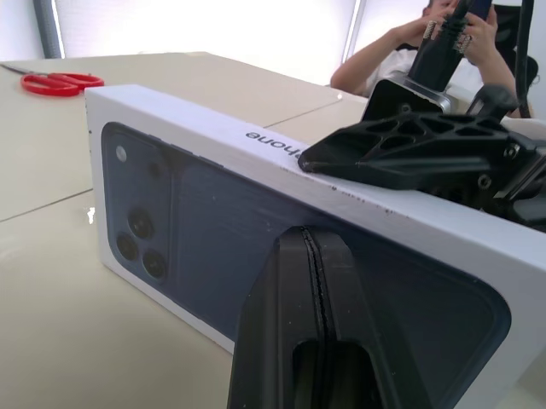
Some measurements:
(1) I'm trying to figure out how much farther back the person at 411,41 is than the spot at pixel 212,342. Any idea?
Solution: ~0.676 metres
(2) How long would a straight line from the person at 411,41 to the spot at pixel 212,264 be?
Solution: ~0.892 metres
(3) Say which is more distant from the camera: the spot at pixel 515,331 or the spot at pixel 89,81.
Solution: the spot at pixel 89,81
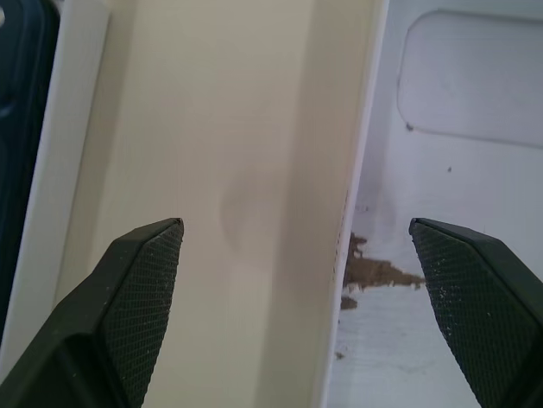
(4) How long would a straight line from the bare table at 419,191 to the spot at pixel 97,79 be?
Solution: ~0.134 metres
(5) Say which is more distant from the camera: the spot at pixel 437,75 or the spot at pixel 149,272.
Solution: the spot at pixel 437,75
